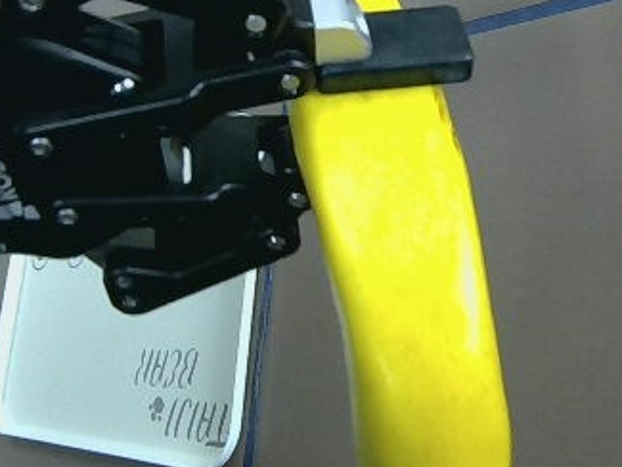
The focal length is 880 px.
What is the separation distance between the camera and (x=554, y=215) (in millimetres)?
486

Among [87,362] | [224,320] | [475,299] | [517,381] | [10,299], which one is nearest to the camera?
[475,299]

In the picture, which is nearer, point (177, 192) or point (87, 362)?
point (177, 192)

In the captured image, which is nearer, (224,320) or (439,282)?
(439,282)

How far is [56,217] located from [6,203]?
12mm

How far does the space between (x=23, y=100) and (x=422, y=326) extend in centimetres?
10.4

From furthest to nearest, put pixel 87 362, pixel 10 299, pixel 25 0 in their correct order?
pixel 10 299
pixel 87 362
pixel 25 0

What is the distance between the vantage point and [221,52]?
8.00 inches

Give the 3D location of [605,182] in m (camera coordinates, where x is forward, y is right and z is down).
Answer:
(0.465, 0.158, -0.027)

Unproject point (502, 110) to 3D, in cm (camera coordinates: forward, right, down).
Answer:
(52.2, 11.5, -7.4)

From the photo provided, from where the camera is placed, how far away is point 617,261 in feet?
1.487

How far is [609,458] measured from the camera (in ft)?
1.446

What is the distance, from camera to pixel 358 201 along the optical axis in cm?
21.4

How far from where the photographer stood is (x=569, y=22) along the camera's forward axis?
497 millimetres

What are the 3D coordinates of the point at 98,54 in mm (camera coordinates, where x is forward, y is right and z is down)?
(199, -47, -40)

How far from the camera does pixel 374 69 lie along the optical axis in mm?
212

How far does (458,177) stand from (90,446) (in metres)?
0.625

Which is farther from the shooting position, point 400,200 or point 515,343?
point 515,343

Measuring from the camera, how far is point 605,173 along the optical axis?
18.32 inches

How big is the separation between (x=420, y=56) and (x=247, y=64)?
0.042 meters

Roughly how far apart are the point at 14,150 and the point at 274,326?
43.9 cm

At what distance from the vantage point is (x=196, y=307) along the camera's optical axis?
704 millimetres

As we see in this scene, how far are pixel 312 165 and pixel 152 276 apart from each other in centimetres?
5.5
